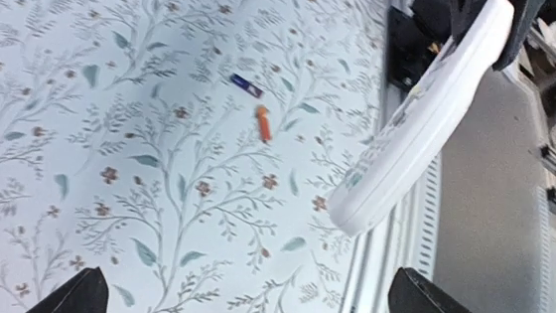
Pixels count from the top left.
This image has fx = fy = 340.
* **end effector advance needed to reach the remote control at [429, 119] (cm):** 4.7
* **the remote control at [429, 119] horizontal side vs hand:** right
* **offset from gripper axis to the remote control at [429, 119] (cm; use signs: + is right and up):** [7.1, 3.6]
